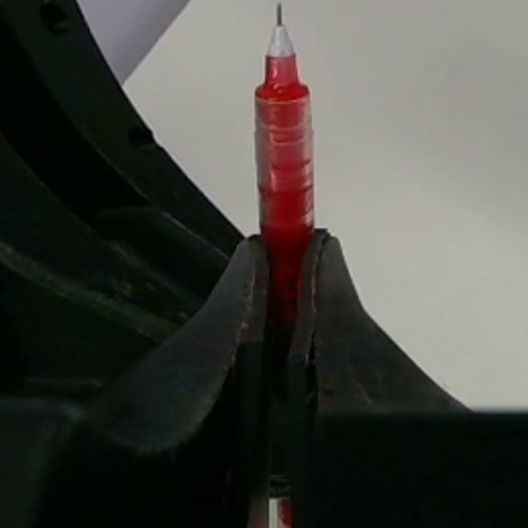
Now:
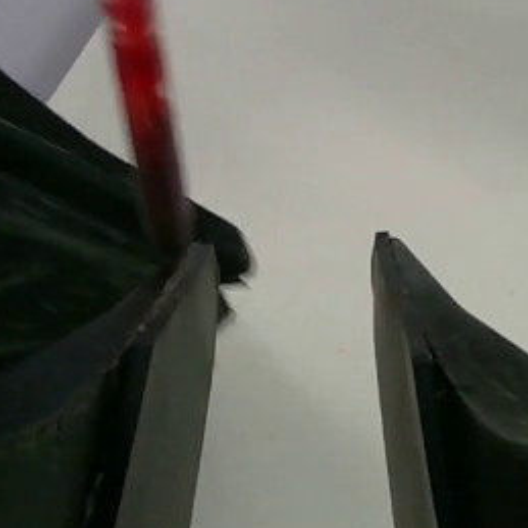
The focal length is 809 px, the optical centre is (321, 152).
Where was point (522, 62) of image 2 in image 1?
out of view
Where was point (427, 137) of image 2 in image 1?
[486, 203]
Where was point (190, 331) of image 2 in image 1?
on the gripper
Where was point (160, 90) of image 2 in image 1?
moved
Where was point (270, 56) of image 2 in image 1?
[324, 105]
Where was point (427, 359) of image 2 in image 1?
on the gripper
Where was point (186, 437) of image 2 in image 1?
on the gripper
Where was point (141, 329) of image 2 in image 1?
on the gripper
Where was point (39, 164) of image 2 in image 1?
moved
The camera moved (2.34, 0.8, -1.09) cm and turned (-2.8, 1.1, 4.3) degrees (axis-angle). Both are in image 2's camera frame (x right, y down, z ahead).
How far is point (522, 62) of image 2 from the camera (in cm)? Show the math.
Match in image 1: out of view, so can't triangulate
Estimated depth ≈ 43.9 cm
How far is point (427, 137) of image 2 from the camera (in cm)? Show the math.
Match in image 1: (486, 203)
Lens distortion: small
With the camera's turn undone = (486, 203) rotated by (2.8, -1.1, -4.3) degrees = (472, 151)
Shift in x = 472 - 427 = 45 px
Pixels from centre = 472 - 321 = 151 px
Depth = (focal length * move right - pixels from centre * move ahead) / shift = (809 * 2.34 - 151 * (-1.09)) / 45 = (1893.06 - (-164.59)) / 45 = 2057.65 / 45 = 45.7 cm
